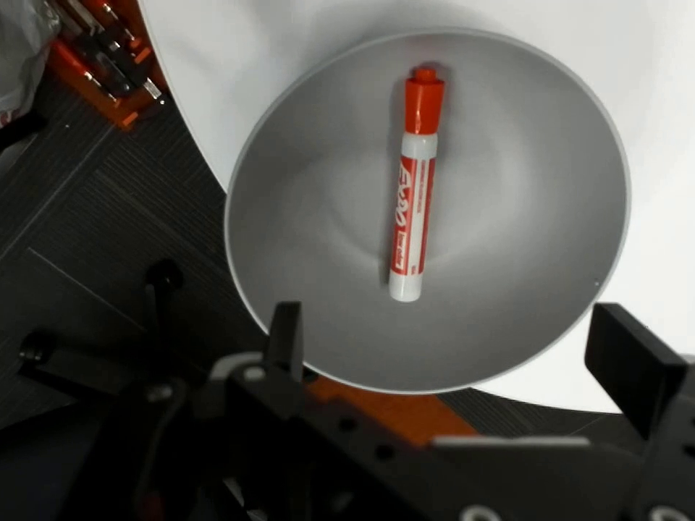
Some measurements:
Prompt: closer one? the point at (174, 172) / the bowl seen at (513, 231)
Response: The bowl seen at (513, 231).

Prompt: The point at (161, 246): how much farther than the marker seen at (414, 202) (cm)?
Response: Around 84.6 centimeters.

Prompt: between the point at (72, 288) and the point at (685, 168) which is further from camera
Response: The point at (72, 288).

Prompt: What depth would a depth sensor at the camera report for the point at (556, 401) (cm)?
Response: Around 36.8 centimeters.

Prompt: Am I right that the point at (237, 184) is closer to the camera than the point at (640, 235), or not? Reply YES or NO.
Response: YES.

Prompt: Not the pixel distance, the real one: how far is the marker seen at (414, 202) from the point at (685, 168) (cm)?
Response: Around 14.8 centimeters.

